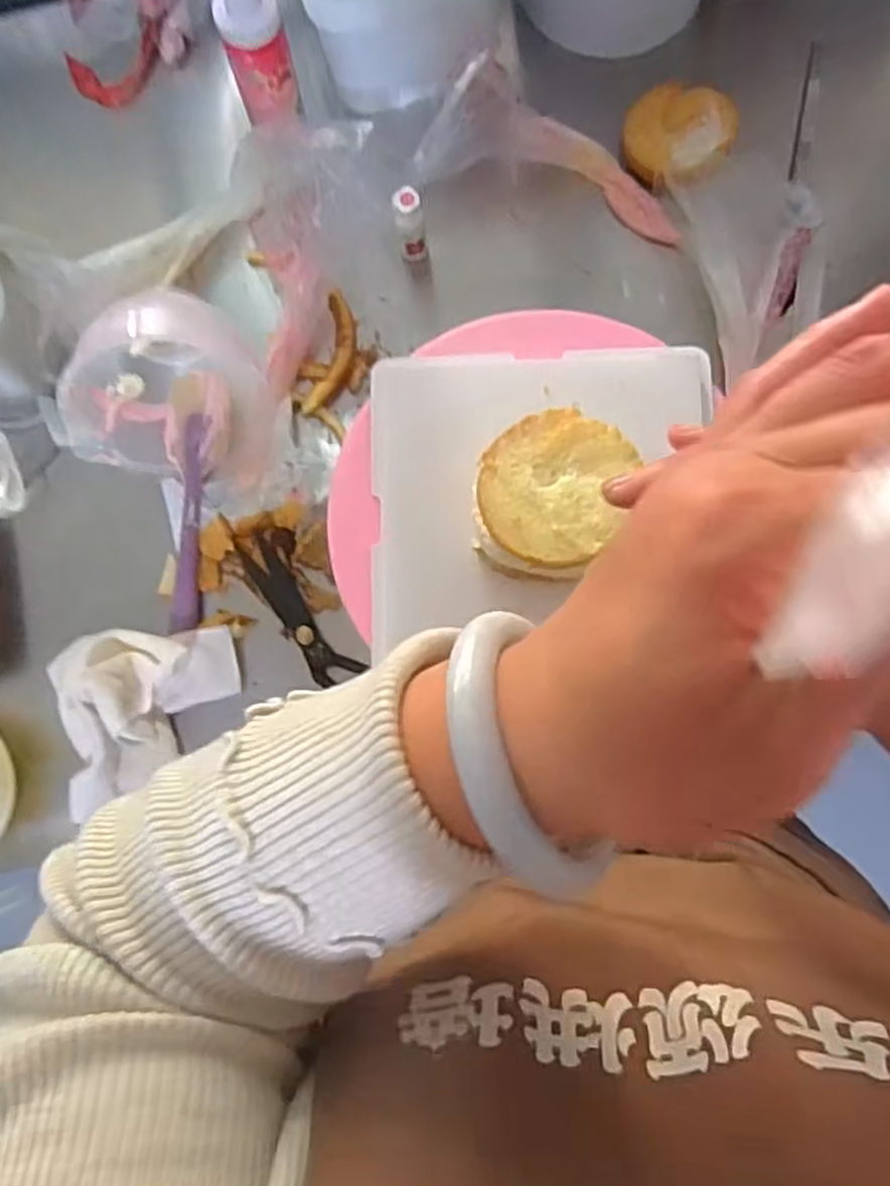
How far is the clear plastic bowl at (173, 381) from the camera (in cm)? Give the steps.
Edges: (55, 402), (274, 404)
Real size ~ 17.4 cm
Apparent size = sqrt((274 - 55)**2 + (404 - 402)**2) = 219 px
Focal length ~ 800 px
Depth = focal length * real size / apparent size = 800 * 17.4 / 219 = 63.6 cm
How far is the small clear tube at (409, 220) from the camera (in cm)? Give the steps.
Edges: (403, 186), (417, 263)
Real size ~ 6.7 cm
Apparent size = sqrt((417 - 403)**2 + (263 - 186)**2) = 78 px
Depth = focal length * real size / apparent size = 800 * 6.7 / 78 = 68.7 cm
